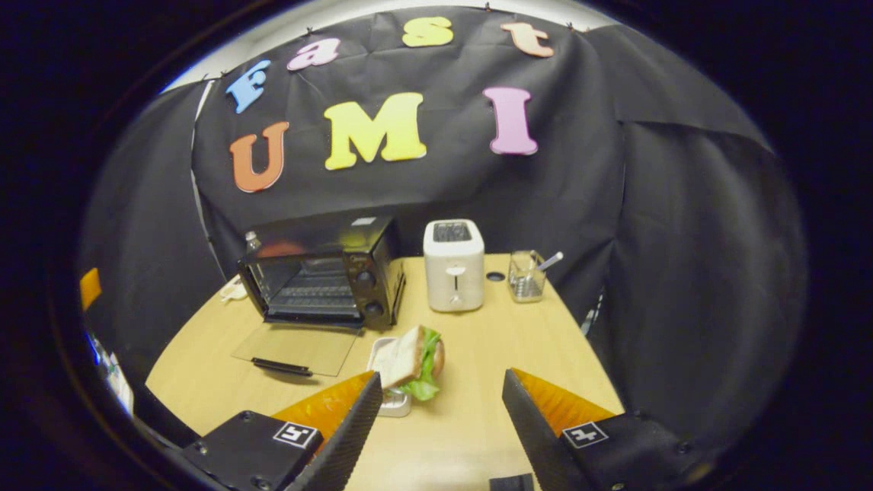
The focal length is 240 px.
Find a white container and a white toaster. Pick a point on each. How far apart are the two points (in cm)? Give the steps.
White container: pixel (397, 402), depth ≈ 29.6 cm
White toaster: pixel (451, 240), depth ≈ 48.5 cm
Gap across the image ≈ 29.4 cm
Depth gap = 48.5 − 29.6 = 18.9 cm
Distance = √(gap across the image² + depth gap²) = √(29.4² + 18.9²) = 35.0 cm
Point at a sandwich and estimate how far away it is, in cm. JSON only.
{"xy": [410, 358], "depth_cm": 27.0}
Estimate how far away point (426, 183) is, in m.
0.72
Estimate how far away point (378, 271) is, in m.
0.40
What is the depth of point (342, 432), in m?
0.08
